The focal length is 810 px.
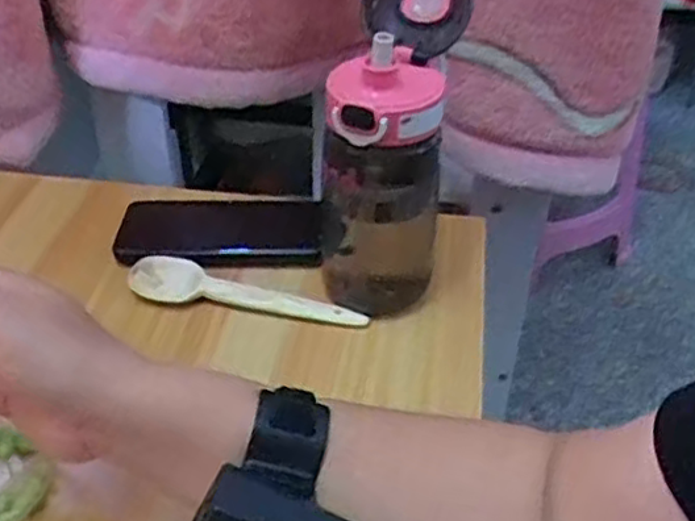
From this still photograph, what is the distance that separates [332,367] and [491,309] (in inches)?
36.57

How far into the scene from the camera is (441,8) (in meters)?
0.56

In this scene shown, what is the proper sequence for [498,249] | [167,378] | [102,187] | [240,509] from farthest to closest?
[498,249] > [102,187] > [167,378] > [240,509]

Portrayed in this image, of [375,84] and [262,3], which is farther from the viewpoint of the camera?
[262,3]

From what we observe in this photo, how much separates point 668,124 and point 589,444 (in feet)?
5.21

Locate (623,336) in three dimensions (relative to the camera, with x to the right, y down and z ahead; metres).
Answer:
(0.512, 0.141, 1.518)

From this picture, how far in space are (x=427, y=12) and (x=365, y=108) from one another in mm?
110

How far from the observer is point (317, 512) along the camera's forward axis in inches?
14.52

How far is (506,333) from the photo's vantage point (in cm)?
147.8

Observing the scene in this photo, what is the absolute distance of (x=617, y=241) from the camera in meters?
1.59

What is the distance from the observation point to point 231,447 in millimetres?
383

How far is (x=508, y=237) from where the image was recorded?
1510 mm

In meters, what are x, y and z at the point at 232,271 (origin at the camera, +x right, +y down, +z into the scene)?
(-0.089, 0.009, 0.629)

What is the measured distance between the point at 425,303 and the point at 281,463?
10.30 inches

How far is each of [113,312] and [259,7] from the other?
0.29 m

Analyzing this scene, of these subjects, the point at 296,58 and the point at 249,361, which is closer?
the point at 249,361

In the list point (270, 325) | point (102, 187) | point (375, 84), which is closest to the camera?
point (375, 84)

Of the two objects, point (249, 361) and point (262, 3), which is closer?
point (249, 361)

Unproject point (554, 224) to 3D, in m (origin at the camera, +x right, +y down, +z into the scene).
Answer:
(0.385, -0.067, 1.519)

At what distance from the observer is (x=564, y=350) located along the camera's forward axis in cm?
149.4

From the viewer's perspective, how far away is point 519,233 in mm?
1509

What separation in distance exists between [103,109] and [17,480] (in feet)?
1.54

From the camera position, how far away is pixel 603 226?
1.56 meters
